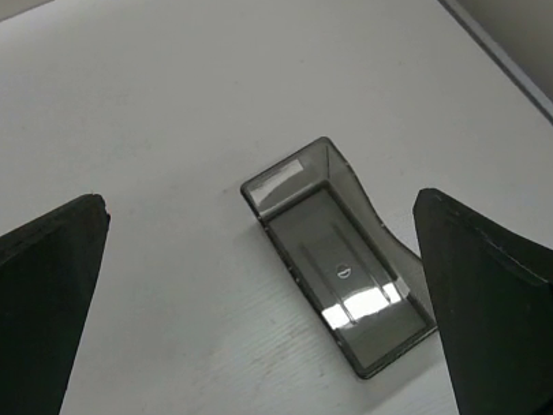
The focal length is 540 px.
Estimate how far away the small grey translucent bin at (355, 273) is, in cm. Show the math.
Actual size ≈ 16.6 cm
Opposite edges: (284, 160), (409, 349)
Size in pixels = √((409 − 284)² + (349 − 160)²) = 227 px
Distance = focal length × actual size / size in pixels = 540 × 16.6 / 227 = 39.5 cm
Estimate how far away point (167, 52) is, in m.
0.563
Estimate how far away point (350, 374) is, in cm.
38.9
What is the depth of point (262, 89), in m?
0.527
